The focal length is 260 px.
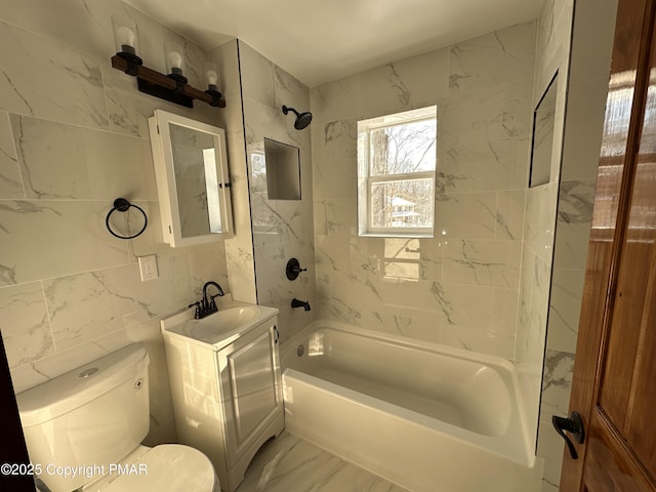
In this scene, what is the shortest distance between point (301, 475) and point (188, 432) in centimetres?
69

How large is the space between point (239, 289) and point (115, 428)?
0.90 m

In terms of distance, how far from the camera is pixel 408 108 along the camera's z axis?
187cm

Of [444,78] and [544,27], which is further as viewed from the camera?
[444,78]

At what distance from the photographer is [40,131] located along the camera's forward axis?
1.03 m

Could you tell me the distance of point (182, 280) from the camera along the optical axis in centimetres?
156

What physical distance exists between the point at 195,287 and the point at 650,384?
180 centimetres

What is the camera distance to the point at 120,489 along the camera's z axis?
1045mm

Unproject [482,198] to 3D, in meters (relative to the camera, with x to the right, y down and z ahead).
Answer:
(1.01, -0.31, 1.71)

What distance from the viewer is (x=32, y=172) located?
39.8 inches

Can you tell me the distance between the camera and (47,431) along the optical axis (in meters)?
0.93

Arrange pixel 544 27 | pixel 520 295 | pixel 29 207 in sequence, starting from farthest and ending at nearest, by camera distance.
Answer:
pixel 520 295 > pixel 544 27 > pixel 29 207

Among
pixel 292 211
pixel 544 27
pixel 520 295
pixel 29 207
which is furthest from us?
pixel 292 211

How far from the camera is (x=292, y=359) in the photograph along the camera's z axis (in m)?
2.03

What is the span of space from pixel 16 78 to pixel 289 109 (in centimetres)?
135

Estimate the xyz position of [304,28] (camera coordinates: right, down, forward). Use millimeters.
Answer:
(-133, -1259, 1514)

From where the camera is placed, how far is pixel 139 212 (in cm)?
133

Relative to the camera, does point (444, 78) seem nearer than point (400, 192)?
Yes

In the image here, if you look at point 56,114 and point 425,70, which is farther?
point 425,70

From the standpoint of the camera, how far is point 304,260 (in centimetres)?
227

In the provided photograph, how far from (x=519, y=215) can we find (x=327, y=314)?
1.66m

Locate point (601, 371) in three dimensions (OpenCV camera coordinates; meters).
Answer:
(0.56, 0.26, 0.54)

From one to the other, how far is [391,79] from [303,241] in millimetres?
1384
